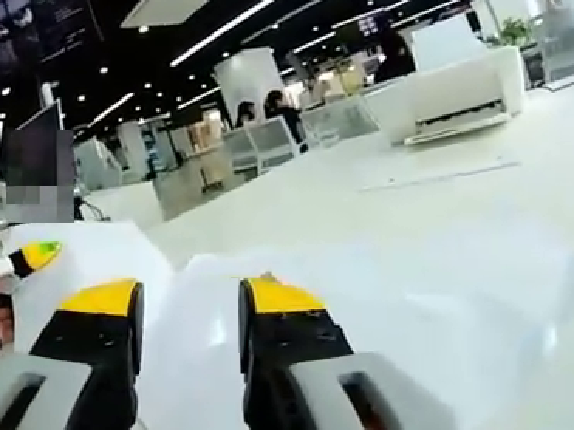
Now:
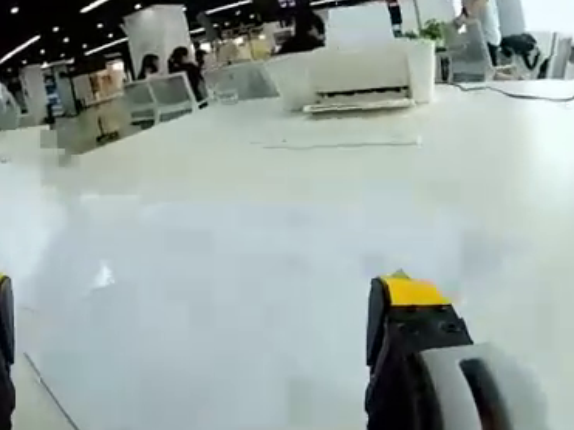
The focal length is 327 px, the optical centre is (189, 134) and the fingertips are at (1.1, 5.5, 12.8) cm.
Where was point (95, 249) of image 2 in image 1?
[206, 307]
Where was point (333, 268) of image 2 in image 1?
[444, 310]
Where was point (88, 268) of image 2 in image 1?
[200, 327]
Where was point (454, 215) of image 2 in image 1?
[558, 235]
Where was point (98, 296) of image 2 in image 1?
[212, 354]
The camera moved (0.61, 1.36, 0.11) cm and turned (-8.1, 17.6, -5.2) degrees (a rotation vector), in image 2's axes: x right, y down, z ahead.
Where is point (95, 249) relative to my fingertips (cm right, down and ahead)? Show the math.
Same point in image 1: (206, 307)
Lens distortion: too large to triangulate
Depth ≈ 34.9 cm
Right of the camera ≈ -10.9 cm
Down from the camera ≈ 13.3 cm
Offset = (right, down, depth) - fingertips = (-10.9, 13.3, 34.9) - (1.1, 5.5, 12.8) = (-12.0, 7.8, 22.1) cm
Would the fingertips close on that exact spot? no
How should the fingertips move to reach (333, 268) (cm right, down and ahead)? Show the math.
Same point in image 1: (444, 310)
Lens distortion: too large to triangulate
Depth ≈ 21.7 cm
Right of the camera ≈ 10.9 cm
Down from the camera ≈ 10.2 cm
Offset = (right, down, depth) - fingertips = (10.9, 10.2, 21.7) - (1.1, 5.5, 12.8) = (9.8, 4.7, 8.9) cm
Would the fingertips close on that exact spot? no
